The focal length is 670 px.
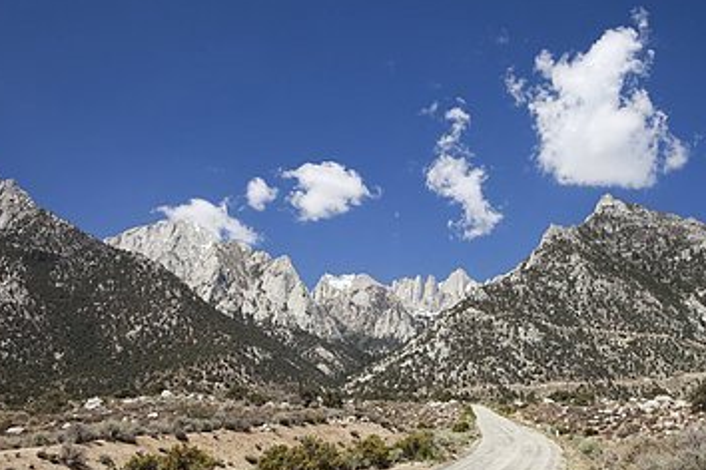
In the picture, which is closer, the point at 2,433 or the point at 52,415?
the point at 2,433

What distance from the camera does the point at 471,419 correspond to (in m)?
64.4

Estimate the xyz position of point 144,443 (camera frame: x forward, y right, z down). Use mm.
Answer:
(32686, -9707, 9878)

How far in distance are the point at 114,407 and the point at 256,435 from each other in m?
14.4

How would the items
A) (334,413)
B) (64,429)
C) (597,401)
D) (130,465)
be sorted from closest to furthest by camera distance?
(130,465) → (64,429) → (334,413) → (597,401)

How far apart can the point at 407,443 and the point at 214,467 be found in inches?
608

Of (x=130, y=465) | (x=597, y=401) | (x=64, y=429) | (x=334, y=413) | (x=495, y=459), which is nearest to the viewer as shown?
(x=130, y=465)

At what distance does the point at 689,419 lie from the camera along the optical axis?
142 ft

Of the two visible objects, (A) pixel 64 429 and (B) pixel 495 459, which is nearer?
(A) pixel 64 429

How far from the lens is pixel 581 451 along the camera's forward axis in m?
39.5

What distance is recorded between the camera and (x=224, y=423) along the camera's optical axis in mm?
38677

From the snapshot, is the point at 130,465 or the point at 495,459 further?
the point at 495,459

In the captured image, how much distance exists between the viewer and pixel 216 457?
1353 inches

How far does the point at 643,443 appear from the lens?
2494cm

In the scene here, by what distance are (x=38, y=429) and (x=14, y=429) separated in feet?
4.98

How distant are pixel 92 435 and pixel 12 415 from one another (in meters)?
16.5

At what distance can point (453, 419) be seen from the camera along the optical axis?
66985 millimetres

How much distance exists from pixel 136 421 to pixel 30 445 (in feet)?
30.0

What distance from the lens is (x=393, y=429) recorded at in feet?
178

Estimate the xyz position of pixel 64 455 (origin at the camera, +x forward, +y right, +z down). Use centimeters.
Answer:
(2736, -1115, 865)

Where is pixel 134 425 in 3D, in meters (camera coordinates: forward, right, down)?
(34.85, -10.84, 9.62)

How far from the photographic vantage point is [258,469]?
3141cm

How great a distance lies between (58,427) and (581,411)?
48.9 m
